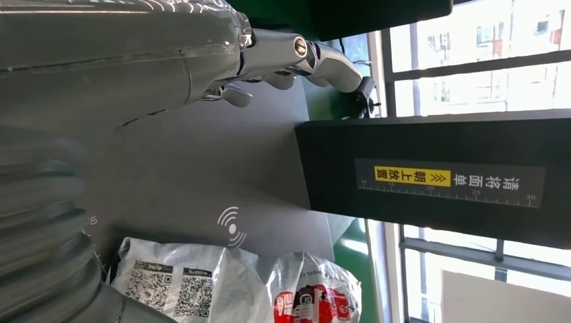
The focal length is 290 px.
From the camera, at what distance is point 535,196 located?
11.31 inches

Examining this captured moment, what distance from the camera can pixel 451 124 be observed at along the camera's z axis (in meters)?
0.303

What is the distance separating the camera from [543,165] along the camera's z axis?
0.275m

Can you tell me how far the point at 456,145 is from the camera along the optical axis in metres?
0.307

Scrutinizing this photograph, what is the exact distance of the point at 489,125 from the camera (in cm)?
28.7

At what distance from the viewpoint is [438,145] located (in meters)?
0.315

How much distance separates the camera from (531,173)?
28.2 centimetres

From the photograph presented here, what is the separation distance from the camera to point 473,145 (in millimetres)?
299

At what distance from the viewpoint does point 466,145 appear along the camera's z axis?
0.992ft
